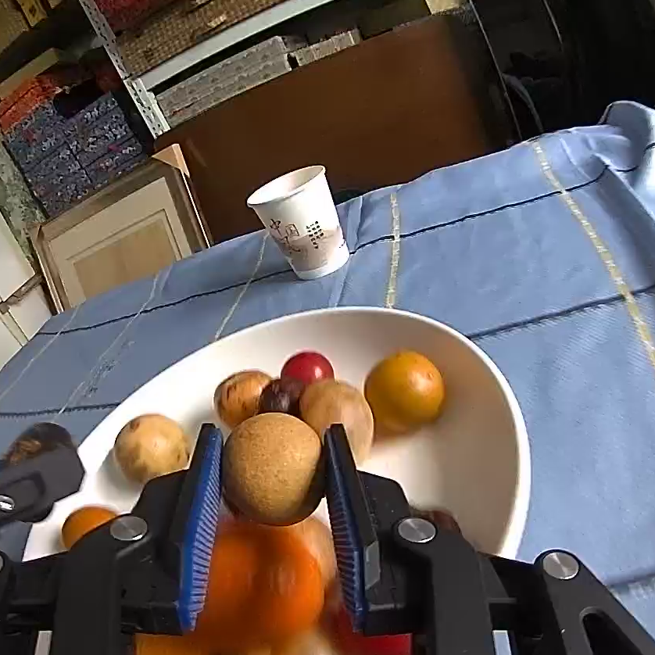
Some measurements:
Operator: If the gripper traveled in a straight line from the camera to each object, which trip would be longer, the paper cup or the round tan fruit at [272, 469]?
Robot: the paper cup
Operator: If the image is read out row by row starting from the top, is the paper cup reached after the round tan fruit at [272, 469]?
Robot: no
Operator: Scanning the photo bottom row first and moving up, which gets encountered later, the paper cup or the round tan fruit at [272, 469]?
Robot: the paper cup
